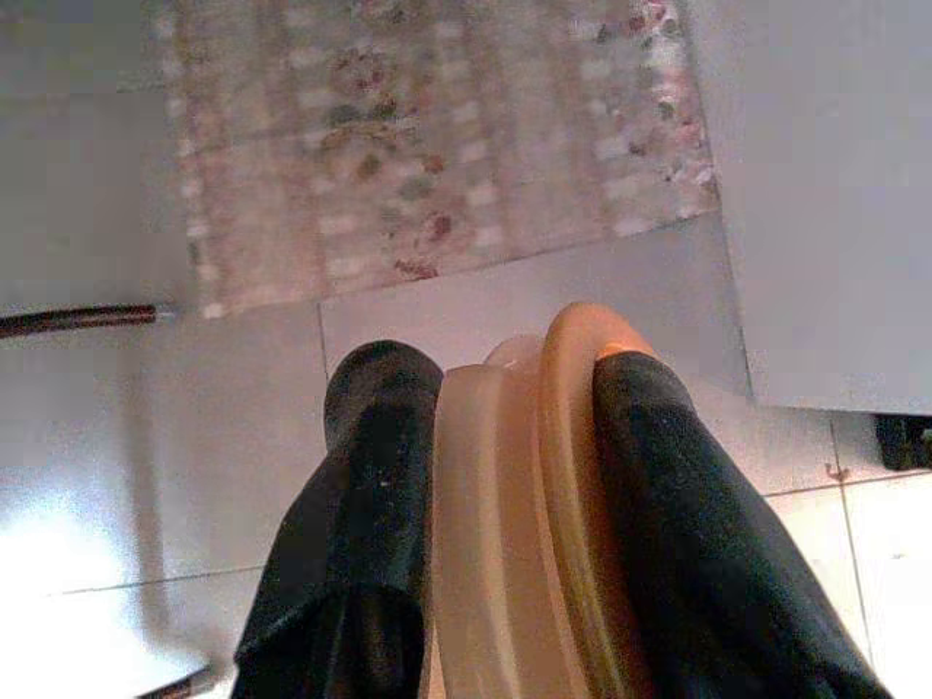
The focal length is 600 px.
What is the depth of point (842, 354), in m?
0.50
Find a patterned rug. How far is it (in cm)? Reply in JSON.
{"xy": [370, 144], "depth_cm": 68.1}
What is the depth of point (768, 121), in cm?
56.5
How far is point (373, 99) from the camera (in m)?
0.68
